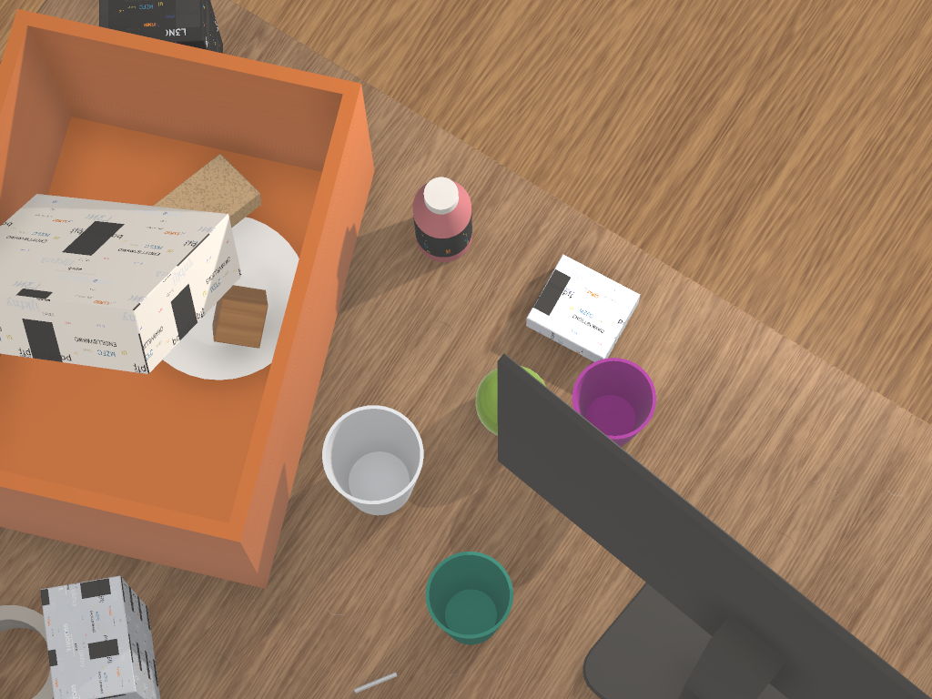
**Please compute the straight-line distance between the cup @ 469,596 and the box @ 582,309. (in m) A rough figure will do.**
0.3 metres.

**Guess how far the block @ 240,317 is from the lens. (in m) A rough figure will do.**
2.2 metres.

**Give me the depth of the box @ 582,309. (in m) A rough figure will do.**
2.2 metres.

